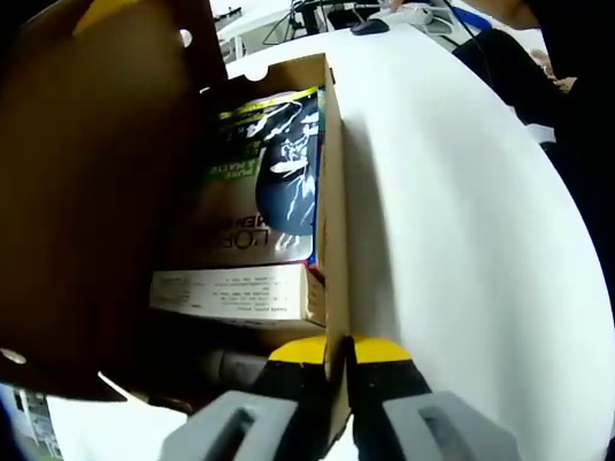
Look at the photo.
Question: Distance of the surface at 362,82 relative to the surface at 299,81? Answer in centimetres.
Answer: Around 14.7 centimetres, point to point.

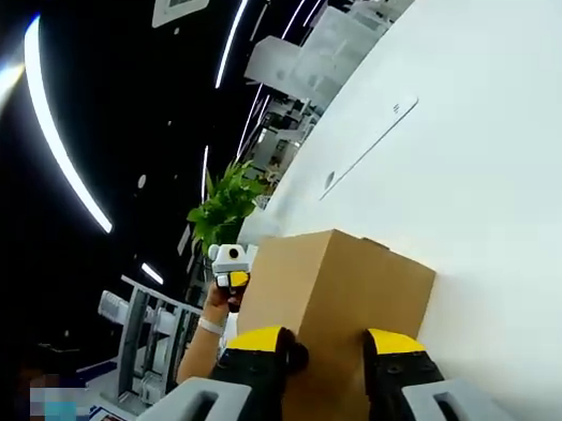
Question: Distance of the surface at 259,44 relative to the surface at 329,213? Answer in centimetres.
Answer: Around 498.4 centimetres, point to point.

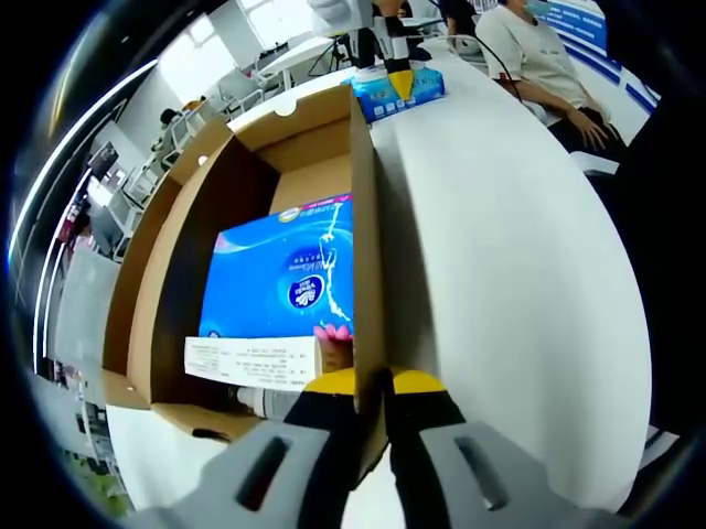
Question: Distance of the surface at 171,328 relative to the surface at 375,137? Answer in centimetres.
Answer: Around 30.5 centimetres, point to point.

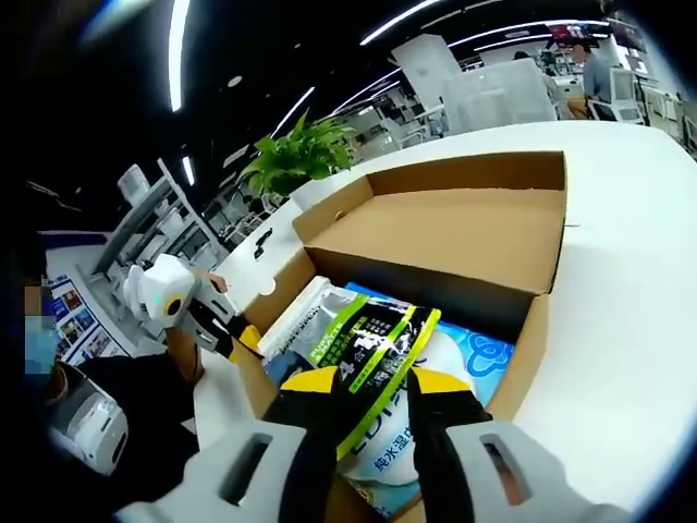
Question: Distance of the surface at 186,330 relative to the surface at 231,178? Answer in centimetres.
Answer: Around 551.5 centimetres, point to point.

